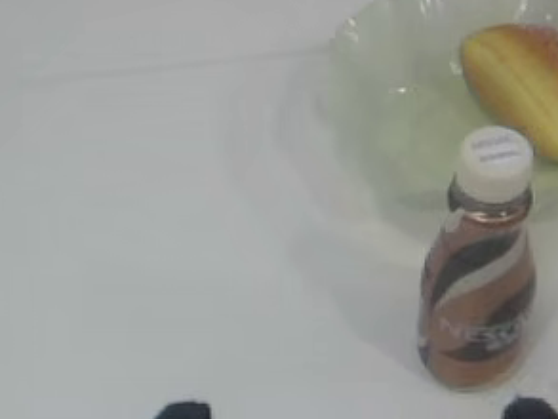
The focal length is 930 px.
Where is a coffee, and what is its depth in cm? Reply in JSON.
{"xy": [482, 282], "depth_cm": 42.9}
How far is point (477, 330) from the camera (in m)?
0.451
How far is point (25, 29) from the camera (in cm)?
71.4
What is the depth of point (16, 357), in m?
0.529
